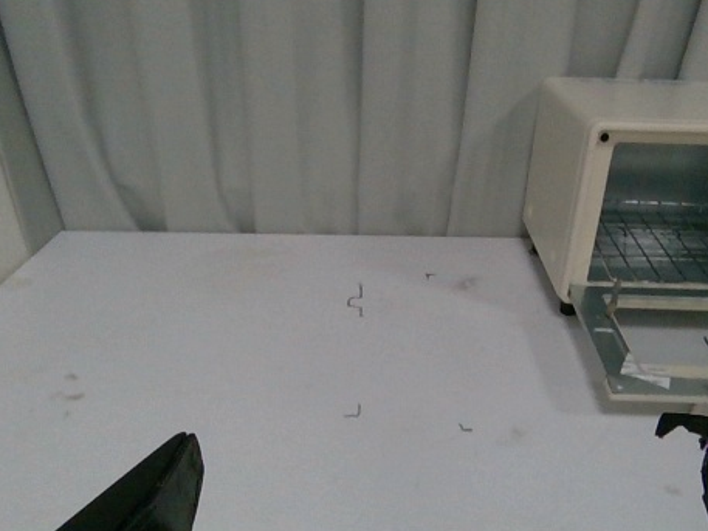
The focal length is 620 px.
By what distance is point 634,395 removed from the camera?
43.5cm

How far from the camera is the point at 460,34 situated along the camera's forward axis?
0.658m

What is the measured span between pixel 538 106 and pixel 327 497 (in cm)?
47.5

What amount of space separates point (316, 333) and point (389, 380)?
10.1cm

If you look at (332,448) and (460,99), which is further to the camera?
(460,99)

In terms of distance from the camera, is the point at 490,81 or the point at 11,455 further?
the point at 490,81

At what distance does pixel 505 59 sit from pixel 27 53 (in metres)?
0.505

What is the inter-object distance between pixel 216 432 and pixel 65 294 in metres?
0.296

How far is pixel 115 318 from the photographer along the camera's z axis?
62.2 cm

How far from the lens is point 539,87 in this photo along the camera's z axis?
2.189ft

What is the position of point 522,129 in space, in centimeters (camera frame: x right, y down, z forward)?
(18.8, -15.1, 68.8)

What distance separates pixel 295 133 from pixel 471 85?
0.663ft

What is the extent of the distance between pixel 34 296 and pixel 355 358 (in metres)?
0.357

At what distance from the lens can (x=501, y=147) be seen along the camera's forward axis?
0.701 metres

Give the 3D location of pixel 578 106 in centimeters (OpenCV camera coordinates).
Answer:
(20.4, -14.4, 56.1)

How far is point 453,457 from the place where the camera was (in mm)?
443

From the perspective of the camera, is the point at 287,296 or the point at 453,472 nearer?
the point at 453,472

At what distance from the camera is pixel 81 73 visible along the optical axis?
69.9cm

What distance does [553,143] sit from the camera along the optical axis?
2.017ft

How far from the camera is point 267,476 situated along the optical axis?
0.431 meters

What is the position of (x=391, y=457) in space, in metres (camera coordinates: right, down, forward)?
(0.028, 0.141, 0.444)
